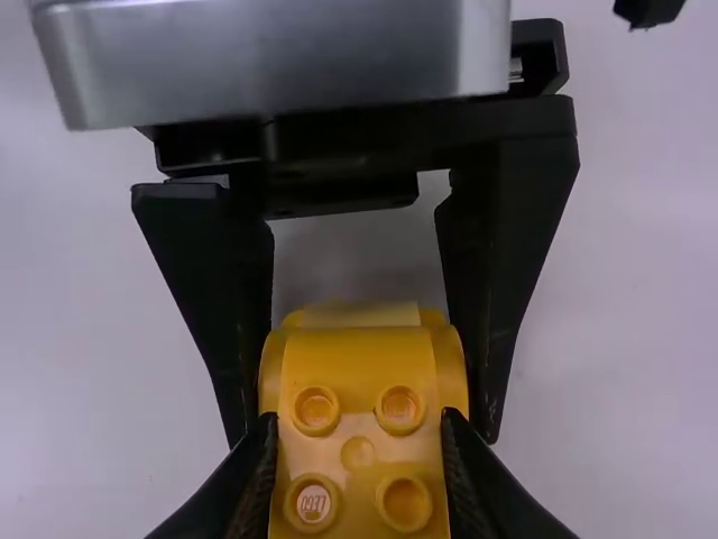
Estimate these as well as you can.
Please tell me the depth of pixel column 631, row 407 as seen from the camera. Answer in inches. 5.3 inches
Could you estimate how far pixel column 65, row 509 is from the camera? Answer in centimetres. 12.9 centimetres
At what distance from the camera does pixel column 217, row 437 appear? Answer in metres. 0.136 metres
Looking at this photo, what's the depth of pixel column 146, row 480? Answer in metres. 0.131 metres
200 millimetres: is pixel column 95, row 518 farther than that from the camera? No
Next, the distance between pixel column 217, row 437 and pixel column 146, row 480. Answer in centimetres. 2.3 centimetres
